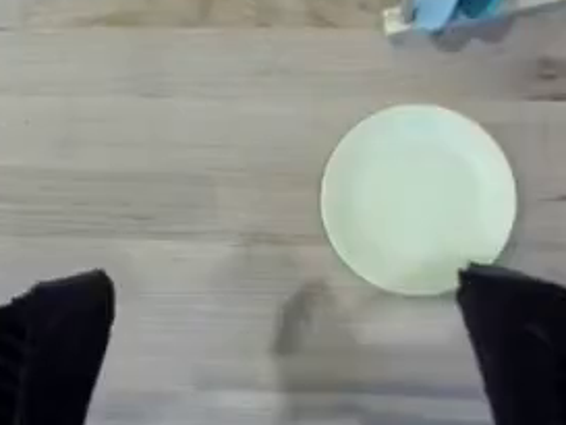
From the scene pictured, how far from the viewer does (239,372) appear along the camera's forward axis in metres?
0.456

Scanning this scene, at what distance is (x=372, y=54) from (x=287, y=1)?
64 millimetres

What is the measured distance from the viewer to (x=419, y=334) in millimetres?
449

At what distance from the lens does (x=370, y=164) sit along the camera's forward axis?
457 millimetres

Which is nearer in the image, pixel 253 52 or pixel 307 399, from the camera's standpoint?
pixel 307 399

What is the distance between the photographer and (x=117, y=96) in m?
0.485

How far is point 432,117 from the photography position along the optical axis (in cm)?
45.7

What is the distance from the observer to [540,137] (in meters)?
0.457

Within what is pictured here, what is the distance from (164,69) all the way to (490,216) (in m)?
0.221

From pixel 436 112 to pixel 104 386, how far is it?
10.28 inches

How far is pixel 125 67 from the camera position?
48.7cm

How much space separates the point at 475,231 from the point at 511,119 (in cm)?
7.3

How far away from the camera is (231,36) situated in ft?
1.583

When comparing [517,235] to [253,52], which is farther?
[253,52]

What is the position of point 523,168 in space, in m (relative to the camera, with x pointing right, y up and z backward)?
(0.144, 0.026, -0.455)

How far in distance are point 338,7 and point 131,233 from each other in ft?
0.629

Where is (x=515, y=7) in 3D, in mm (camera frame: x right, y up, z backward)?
(137, 121, -452)

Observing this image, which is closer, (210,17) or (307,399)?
(307,399)

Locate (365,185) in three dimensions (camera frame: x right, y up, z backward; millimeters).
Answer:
(50, 16, -456)

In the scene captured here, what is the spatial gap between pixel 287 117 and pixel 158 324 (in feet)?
0.494

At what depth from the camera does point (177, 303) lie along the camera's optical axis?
0.465 meters
